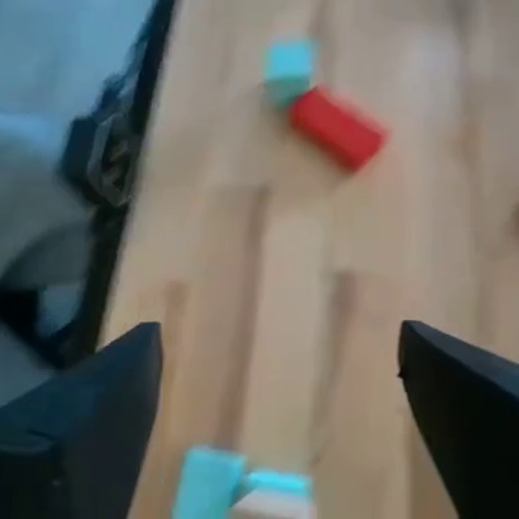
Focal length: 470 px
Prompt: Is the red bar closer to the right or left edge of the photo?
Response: right

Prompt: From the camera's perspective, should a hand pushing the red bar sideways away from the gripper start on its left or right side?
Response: left

